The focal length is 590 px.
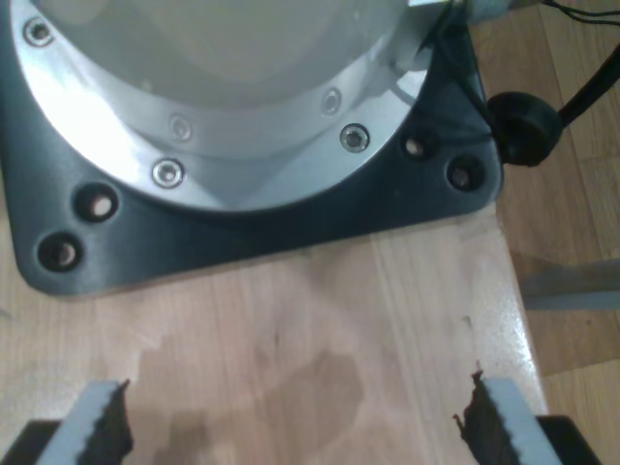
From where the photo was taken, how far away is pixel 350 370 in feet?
0.593

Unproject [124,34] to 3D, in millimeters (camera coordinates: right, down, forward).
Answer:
(-24, -26, 77)

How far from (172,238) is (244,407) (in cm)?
5.4

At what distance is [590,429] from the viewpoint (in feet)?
3.134

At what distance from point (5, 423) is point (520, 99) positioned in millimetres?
181

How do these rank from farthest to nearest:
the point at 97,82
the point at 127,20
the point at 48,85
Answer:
the point at 48,85, the point at 97,82, the point at 127,20

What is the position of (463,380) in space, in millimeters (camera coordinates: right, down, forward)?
(47, 44, 184)

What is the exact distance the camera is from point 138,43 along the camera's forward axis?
78 mm

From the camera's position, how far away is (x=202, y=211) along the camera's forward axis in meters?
0.161

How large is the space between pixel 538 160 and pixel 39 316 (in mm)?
161

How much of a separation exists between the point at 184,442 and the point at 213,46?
0.131 meters

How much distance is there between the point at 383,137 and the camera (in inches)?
6.48

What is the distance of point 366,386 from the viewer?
0.181m

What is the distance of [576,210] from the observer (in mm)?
1014

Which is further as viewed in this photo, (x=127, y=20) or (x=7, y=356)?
(x=7, y=356)

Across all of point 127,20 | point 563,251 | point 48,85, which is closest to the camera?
point 127,20

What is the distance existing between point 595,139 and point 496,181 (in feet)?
3.146

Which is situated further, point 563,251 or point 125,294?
point 563,251

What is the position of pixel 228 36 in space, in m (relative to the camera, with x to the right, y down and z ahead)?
(-0.010, -0.025, 0.074)

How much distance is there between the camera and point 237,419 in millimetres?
176

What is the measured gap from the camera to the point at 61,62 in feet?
0.365

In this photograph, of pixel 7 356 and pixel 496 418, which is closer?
pixel 496 418

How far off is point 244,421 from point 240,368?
0.016 meters
